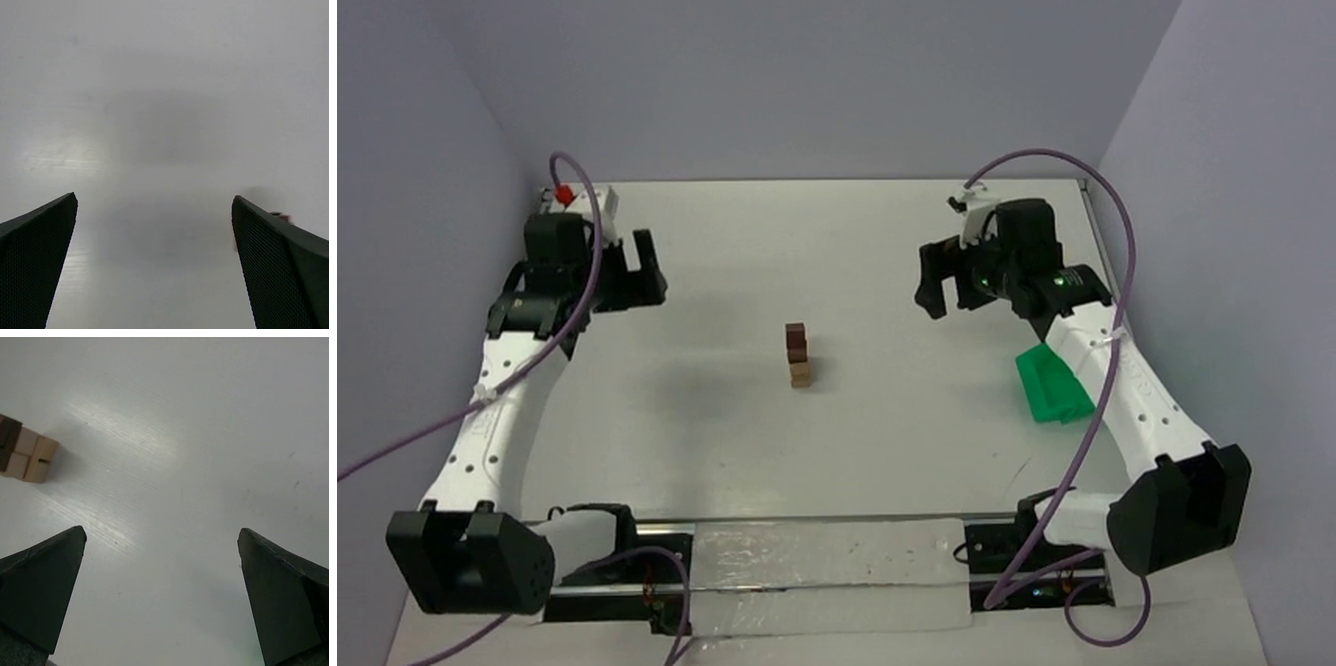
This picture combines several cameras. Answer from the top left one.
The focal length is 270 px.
Q1. Check whether the distance from the camera to the surface at (126, 238) exceeds 0.91 m. Return a boolean.
A1. False

Q2. The surface at (306, 219) and the surface at (127, 305): which is further from the camera? Answer in a sentence.
A2. My answer is the surface at (306, 219).

Q3. Along the viewing direction, how far away is the bare table seen at (164, 82)? Give it in m. Answer in a sentence.
A3. The depth is 0.414 m.

